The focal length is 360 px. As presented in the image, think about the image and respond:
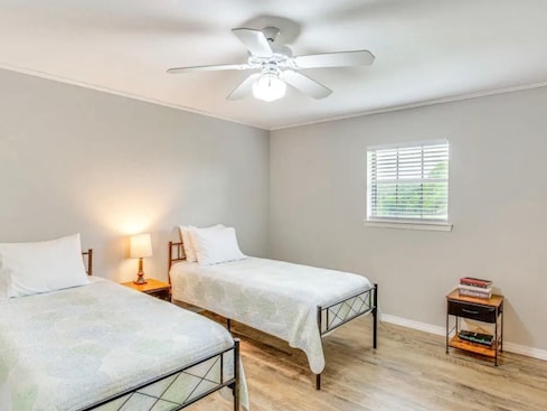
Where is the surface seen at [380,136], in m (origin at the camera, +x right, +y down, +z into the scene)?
(1.27, -0.83, 4.35)

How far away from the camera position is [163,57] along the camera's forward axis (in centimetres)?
267

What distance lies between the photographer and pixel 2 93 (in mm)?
2846

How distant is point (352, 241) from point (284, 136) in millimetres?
1822

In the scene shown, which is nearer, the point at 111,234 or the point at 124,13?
the point at 124,13

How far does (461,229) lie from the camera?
385cm

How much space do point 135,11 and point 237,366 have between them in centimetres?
210

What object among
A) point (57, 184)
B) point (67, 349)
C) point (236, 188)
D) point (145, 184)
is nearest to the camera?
point (67, 349)

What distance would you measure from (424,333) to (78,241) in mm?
3618

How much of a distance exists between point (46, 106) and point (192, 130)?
1.64 metres

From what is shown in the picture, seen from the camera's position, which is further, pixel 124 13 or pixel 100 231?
pixel 100 231

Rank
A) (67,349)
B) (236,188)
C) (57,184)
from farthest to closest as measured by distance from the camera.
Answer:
(236,188) > (57,184) > (67,349)

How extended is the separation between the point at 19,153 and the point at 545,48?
13.6ft

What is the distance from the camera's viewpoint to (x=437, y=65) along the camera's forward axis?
289 centimetres

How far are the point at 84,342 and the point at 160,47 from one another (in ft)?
6.40

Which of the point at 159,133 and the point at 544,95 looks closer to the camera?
the point at 544,95

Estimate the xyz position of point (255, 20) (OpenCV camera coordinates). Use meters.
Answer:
(-0.11, -1.08, 2.08)

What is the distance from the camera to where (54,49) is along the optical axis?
2525mm

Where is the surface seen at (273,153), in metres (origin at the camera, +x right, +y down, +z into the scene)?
(-0.01, -0.78, 5.41)

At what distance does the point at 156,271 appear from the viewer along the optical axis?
13.2 ft

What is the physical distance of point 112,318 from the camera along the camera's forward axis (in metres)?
2.19

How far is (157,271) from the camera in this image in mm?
4040

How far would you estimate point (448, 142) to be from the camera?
3.91 m
